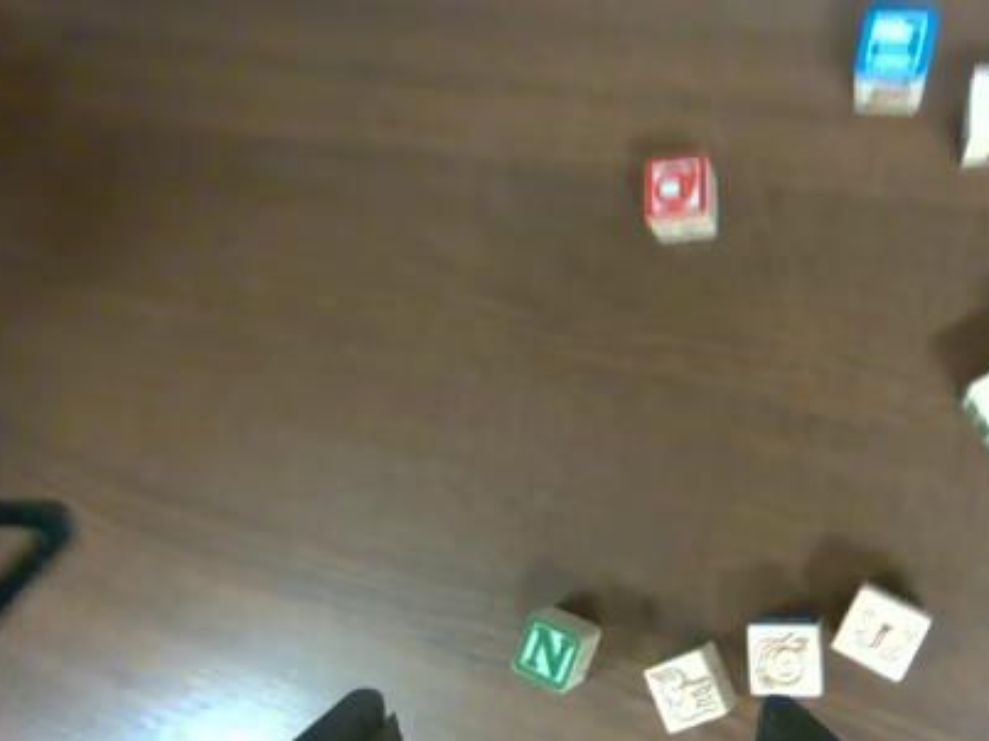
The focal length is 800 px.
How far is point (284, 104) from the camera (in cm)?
51.0
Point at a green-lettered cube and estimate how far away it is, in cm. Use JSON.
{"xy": [559, 641], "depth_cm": 38.3}
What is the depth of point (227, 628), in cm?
48.5
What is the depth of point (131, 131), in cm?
55.5
